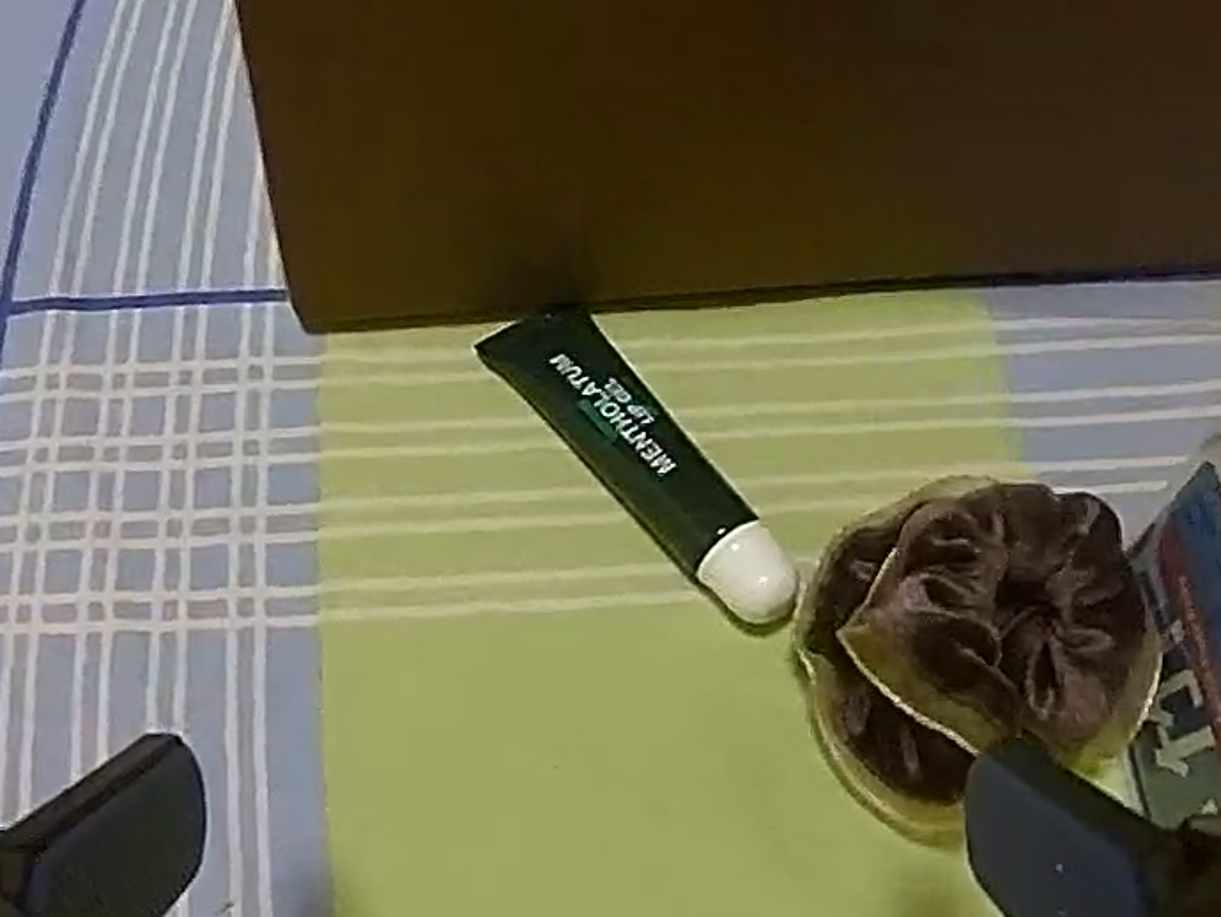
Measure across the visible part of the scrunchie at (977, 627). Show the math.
Real span ~ 6.4 cm
Edges: (812, 733), (1131, 563)
Span in the image = sqrt((1131 - 812)**2 + (733 - 563)**2) = 361 px
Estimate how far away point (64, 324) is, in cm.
26.8
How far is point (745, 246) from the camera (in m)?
0.266
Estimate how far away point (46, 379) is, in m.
0.260
